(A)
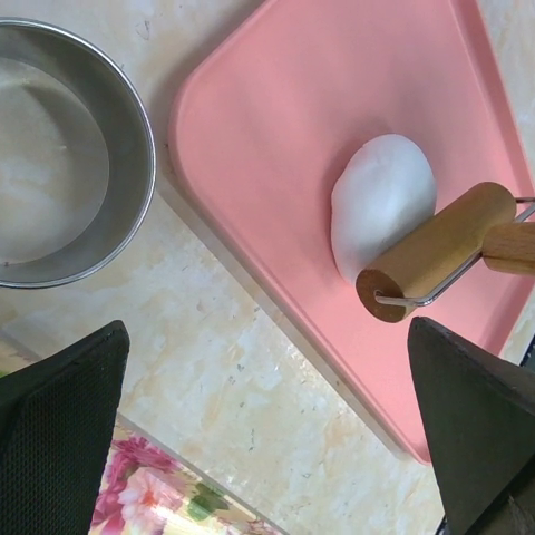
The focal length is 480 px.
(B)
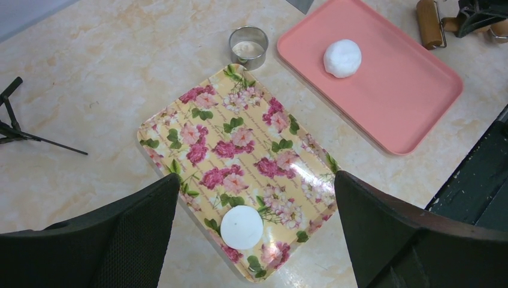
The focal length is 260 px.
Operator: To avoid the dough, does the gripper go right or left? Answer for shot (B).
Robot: left
